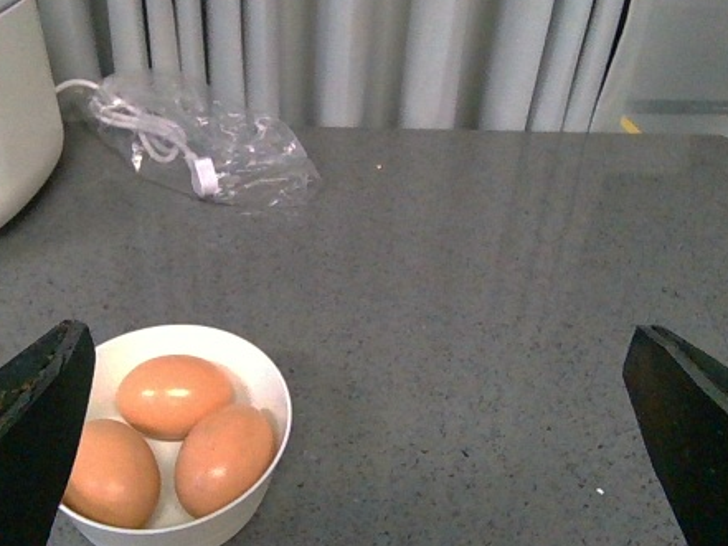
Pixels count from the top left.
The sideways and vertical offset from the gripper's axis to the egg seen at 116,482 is 8.5 centimeters left and 18.0 centimeters down.
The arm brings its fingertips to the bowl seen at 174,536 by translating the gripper 5.8 centimeters left, 18.6 centimeters down and 8.5 centimeters forward.
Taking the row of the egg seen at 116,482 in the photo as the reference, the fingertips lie above it.
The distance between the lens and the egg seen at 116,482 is 28.2 centimeters.
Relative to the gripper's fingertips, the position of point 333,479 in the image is lower.
